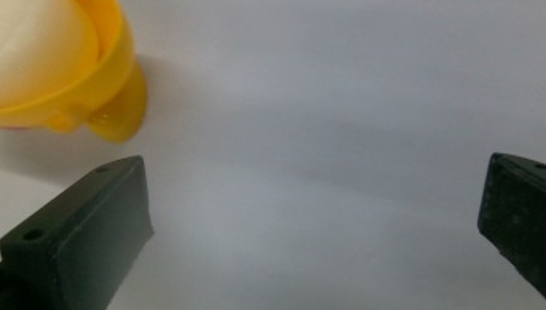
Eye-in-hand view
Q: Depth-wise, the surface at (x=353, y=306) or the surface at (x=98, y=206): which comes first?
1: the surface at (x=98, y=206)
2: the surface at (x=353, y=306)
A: 1
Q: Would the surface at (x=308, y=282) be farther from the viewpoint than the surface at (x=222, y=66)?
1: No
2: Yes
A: 1
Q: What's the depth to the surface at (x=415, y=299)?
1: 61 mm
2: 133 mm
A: 2
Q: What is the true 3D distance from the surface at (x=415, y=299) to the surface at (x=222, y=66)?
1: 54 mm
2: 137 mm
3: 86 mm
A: 2
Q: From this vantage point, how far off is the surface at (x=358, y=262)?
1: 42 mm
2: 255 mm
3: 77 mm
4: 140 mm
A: 4
